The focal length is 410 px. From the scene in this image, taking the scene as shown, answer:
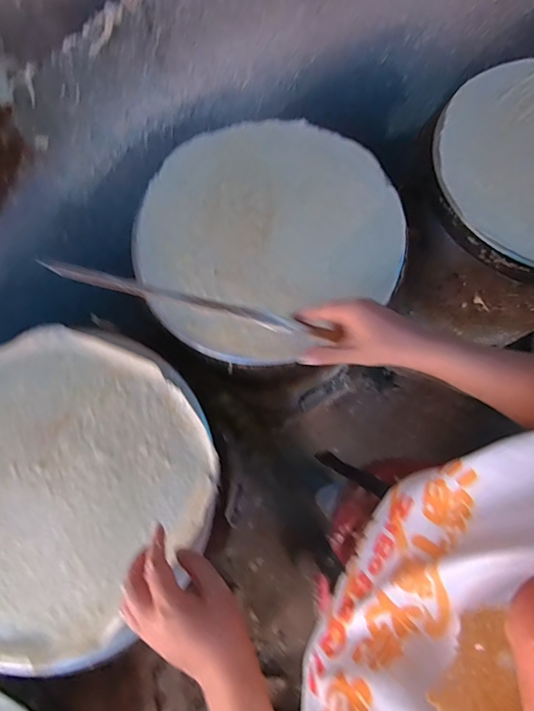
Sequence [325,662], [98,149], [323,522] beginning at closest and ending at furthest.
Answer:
[325,662], [98,149], [323,522]

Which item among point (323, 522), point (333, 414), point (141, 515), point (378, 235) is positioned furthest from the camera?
point (333, 414)

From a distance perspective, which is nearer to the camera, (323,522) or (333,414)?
(323,522)

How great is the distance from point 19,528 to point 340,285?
48.2 cm

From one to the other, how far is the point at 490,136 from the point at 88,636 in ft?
2.687

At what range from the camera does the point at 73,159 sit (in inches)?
24.16

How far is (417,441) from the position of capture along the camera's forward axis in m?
1.360

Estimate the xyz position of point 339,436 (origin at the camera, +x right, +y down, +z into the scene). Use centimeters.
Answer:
(24.0, 26.8, 136.5)

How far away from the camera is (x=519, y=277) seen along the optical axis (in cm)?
57.8

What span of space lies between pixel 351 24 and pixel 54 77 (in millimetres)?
565

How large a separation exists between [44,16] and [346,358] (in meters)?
0.705

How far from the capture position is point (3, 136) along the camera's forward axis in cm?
51.6

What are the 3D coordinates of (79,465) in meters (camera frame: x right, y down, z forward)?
(-0.217, 0.128, 0.481)

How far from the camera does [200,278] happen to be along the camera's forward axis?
21.78 inches

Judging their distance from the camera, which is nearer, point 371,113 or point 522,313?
point 522,313

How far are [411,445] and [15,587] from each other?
118.0 centimetres

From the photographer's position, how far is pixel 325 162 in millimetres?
587

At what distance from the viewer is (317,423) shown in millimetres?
1357

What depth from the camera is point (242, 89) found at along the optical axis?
74.1cm

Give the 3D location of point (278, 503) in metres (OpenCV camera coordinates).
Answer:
(0.034, 0.453, 1.262)

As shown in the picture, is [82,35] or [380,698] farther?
[82,35]

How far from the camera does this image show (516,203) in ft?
1.888

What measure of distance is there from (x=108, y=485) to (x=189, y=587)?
0.168 m
